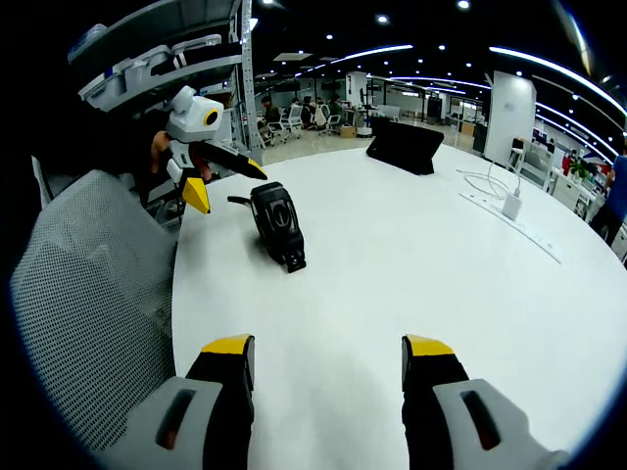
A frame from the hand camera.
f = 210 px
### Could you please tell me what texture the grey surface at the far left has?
A fine, dotted mesh

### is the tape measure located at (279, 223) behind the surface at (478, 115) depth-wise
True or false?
false

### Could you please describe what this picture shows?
A gripper's view over a white table holding a small black object and a black panel-like item, with another yellow-tipped gripper at the left and an open office behind.

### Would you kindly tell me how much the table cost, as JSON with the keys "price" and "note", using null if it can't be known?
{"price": null, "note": "The photo does not show what the table cost, so I can't tell."}

